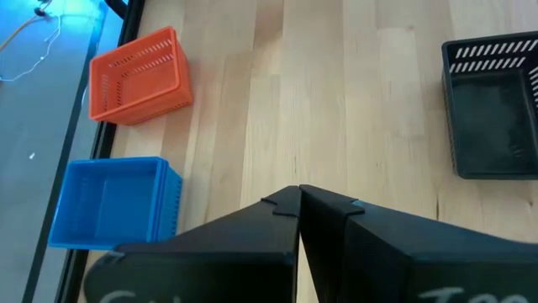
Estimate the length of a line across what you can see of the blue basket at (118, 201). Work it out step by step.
Real size ~ 15.9 cm
Edge pixels: (58, 203), (178, 203)
Size in pixels = 178 - 58 = 120 px
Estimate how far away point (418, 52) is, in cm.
37.3
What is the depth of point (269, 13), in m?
0.47
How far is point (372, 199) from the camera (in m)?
0.33
